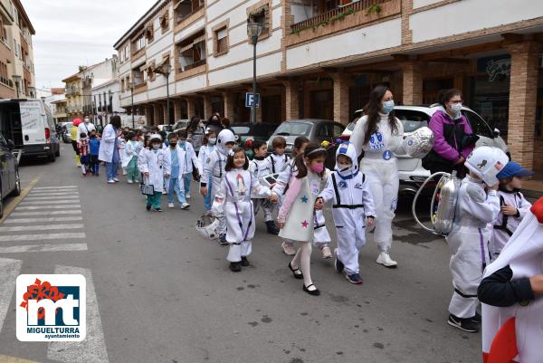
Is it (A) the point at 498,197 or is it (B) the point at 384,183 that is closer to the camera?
(A) the point at 498,197

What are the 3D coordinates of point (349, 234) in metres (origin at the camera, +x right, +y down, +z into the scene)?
(0.82, 0.56, 5.01)

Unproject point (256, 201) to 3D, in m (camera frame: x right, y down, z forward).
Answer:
(-0.23, 0.31, 7.48)

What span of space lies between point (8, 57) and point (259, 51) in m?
25.0

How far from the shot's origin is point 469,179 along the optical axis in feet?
12.0

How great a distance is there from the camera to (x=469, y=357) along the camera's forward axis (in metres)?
3.40

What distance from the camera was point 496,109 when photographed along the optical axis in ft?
48.3

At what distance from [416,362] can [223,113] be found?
94.1ft

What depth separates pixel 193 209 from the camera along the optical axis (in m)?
9.40

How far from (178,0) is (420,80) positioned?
25227mm

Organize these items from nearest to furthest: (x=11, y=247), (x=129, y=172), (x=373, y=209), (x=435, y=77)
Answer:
(x=373, y=209) → (x=11, y=247) → (x=129, y=172) → (x=435, y=77)

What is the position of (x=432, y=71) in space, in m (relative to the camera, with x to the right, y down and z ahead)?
(5.52, -3.79, 16.48)

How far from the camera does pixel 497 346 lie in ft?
6.04

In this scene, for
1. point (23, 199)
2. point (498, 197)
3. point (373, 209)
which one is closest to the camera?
point (498, 197)

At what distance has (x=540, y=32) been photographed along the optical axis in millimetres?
10773

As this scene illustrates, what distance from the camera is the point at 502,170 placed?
3.44 m

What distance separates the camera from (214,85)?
27.5 m

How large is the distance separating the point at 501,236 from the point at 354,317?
1.40m

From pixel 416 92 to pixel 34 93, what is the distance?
172ft

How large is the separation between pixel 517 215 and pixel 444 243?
293cm

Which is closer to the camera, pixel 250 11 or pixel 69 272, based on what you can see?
pixel 69 272

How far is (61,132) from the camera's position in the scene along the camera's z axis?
139 feet

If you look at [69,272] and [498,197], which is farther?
[69,272]
